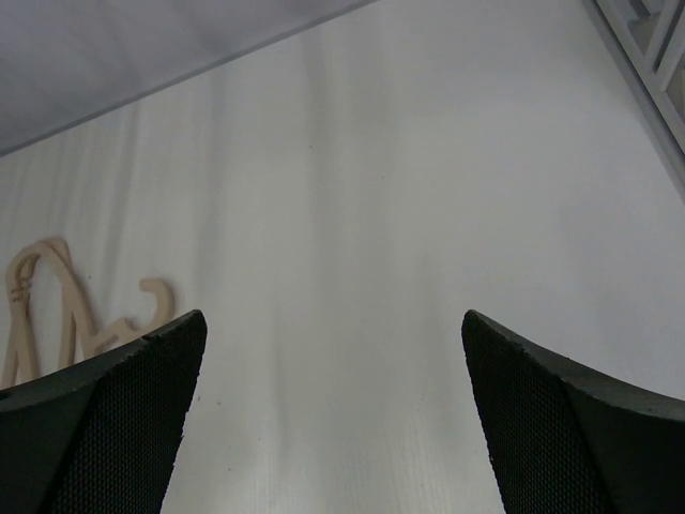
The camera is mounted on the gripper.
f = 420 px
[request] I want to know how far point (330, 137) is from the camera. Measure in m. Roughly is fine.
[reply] The camera is 0.50 m from point (330, 137).
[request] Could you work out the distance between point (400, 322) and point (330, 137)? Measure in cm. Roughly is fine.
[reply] I'd say 24 cm.
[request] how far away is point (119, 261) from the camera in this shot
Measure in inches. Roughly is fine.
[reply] It's about 21 in away.
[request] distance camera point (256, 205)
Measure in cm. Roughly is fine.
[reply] Around 50 cm.
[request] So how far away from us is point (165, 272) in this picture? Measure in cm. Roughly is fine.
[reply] About 51 cm.
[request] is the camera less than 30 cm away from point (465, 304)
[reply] Nope.
